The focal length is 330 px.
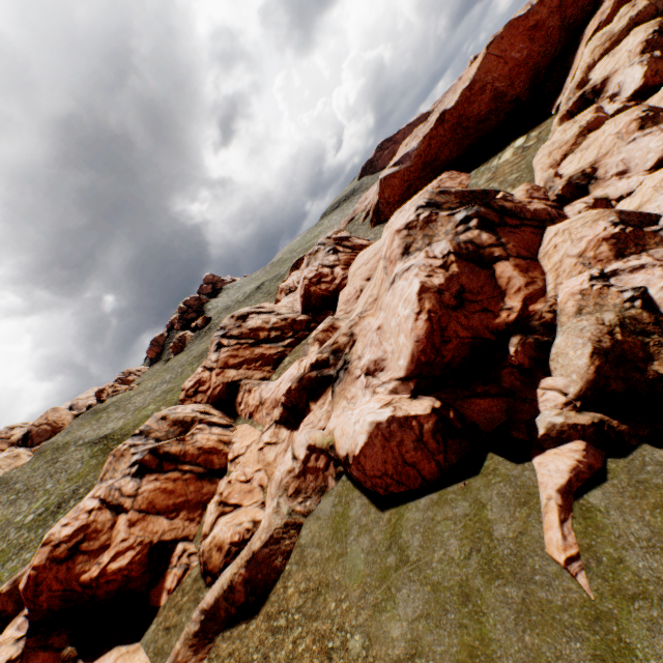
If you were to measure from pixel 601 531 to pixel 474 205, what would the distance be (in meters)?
15.4

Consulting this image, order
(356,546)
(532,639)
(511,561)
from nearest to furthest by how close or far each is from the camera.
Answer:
(532,639), (511,561), (356,546)

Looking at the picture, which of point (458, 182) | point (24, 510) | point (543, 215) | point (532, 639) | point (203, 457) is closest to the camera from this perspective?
point (532, 639)

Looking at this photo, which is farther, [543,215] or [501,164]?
[501,164]

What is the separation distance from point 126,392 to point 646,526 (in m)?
81.2

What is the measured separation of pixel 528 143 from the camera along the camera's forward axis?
3484cm

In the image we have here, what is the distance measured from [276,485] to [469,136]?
5087cm

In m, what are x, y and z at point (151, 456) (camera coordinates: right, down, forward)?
(-13.16, 9.14, 24.28)

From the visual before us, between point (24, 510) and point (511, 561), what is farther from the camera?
point (24, 510)

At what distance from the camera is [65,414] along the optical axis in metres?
71.8

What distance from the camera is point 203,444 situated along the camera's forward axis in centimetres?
2614

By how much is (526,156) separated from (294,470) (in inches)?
1405

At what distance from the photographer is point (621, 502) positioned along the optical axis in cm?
898

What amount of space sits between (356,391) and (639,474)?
12184 millimetres

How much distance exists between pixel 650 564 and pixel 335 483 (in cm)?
1166

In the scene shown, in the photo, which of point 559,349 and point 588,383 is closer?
point 588,383

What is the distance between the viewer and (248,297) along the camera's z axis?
75438mm

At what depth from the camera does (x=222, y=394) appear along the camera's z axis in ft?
110

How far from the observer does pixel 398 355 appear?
657 inches

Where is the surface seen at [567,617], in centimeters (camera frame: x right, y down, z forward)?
(575, 699, 809)

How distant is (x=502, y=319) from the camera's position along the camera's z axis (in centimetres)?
1423

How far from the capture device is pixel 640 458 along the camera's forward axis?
9.41 metres

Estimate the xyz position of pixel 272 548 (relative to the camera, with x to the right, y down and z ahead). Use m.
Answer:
(-2.73, 10.11, 15.45)
